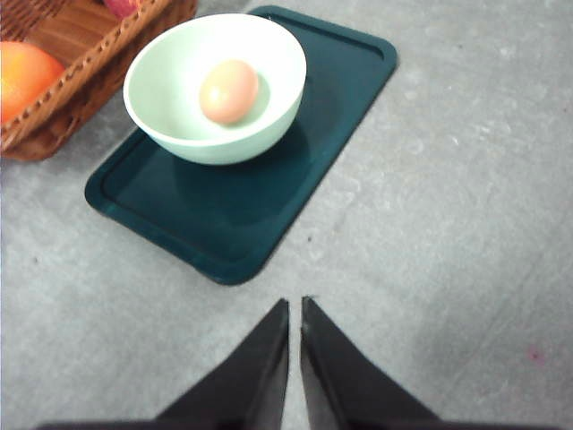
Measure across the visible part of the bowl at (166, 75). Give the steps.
Actual size ~ 12.5 cm
Edges: (124, 89), (303, 89)
Size in pixels = 303 - 124 = 179 px
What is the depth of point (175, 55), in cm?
32.8
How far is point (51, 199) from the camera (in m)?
0.330
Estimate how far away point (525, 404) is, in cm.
23.4
